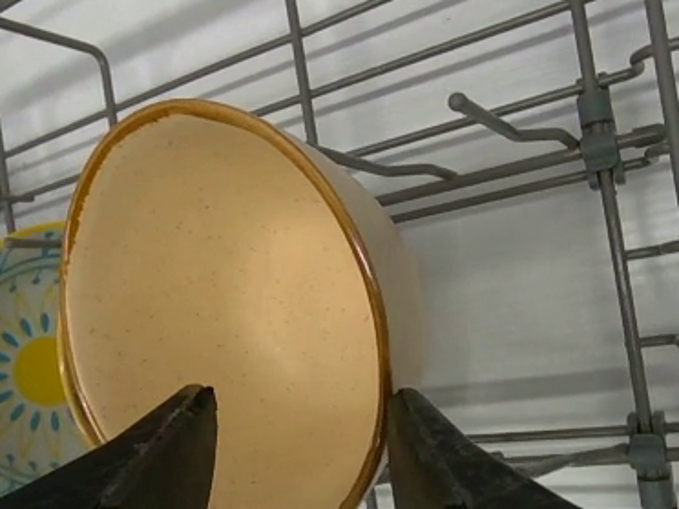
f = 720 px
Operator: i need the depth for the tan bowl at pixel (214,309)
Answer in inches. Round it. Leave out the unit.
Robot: 9
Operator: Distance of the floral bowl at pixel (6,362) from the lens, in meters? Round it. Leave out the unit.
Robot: 0.30
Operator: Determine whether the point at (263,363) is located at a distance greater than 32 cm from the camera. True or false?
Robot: false
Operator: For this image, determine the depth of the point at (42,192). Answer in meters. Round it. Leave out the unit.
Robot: 0.40
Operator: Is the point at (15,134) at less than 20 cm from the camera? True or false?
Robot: false
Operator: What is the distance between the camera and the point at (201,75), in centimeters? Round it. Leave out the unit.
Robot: 33
